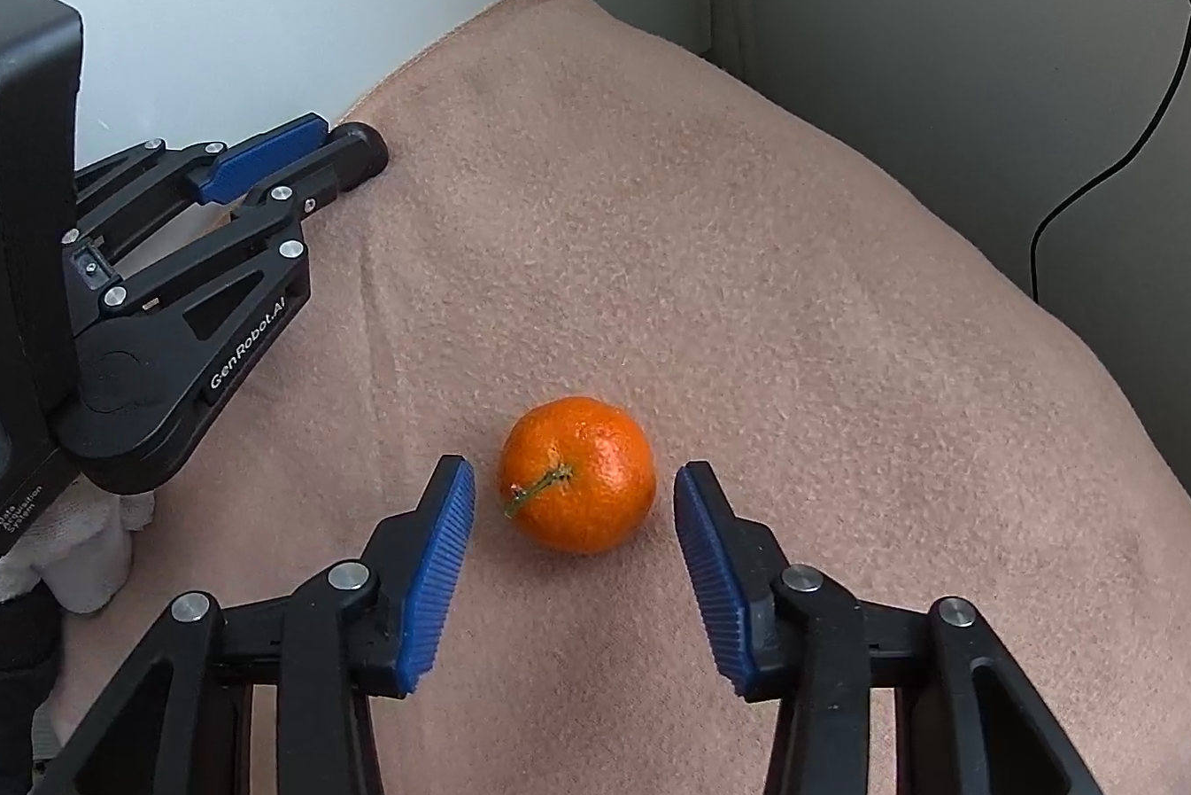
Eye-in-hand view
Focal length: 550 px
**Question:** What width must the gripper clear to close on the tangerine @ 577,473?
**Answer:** about 3.6 cm

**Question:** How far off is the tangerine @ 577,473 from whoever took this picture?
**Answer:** about 11.2 cm

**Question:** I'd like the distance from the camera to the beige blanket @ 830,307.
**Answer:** about 14.1 cm

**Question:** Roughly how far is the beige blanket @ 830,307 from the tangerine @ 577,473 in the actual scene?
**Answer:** about 8.5 cm

